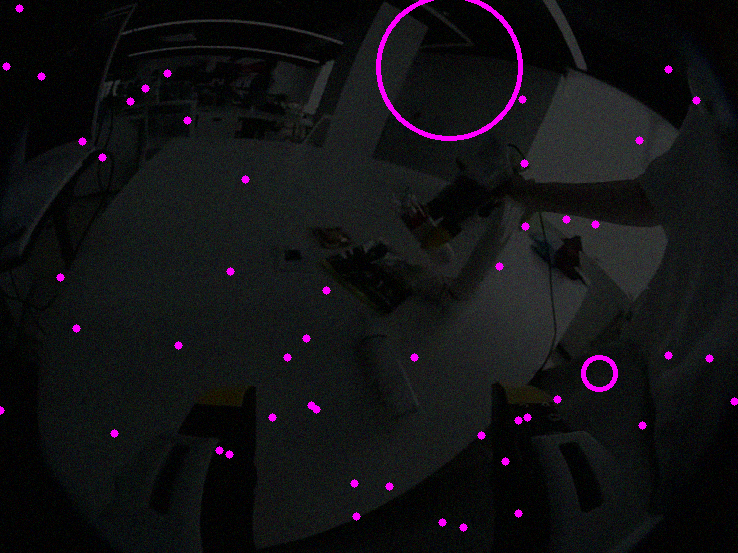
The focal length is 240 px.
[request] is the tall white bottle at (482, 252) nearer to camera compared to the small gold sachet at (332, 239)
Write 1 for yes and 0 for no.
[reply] 1
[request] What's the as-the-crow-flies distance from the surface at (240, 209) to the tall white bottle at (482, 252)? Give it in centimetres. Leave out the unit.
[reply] 40
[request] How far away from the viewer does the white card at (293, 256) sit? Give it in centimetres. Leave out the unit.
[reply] 33
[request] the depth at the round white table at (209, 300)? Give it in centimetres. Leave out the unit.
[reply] 22
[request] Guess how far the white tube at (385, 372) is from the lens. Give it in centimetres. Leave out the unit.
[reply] 21
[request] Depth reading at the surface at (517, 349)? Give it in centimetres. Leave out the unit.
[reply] 34
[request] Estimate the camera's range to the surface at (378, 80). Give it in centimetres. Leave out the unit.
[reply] 225
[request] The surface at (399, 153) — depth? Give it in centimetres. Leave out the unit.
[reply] 341
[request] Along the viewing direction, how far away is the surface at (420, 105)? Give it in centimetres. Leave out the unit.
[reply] 294
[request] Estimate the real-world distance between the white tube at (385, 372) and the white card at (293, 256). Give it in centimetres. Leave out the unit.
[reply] 21
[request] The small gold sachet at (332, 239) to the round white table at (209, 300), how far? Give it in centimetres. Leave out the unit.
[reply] 23
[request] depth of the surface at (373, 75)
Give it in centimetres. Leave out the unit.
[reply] 217
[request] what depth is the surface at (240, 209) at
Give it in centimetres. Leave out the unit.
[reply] 38
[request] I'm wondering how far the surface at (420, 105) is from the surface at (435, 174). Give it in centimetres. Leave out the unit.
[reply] 117
